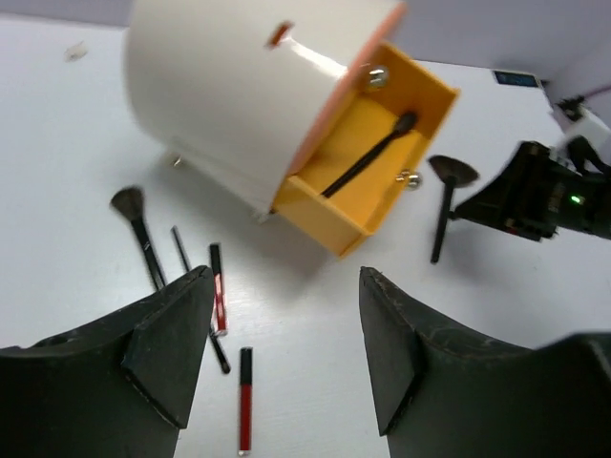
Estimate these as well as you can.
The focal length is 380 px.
how much farther is the point at (528, 54) compared to the point at (99, 425)
(in centimetres) Round it.
Answer: 64 cm
how much farther is the point at (172, 61) compared to the point at (389, 341)
(in centimetres) Round it.
Answer: 19 cm
how much farther is the point at (447, 101) compared to the point at (313, 125)
(in centimetres) Round it.
Answer: 14 cm
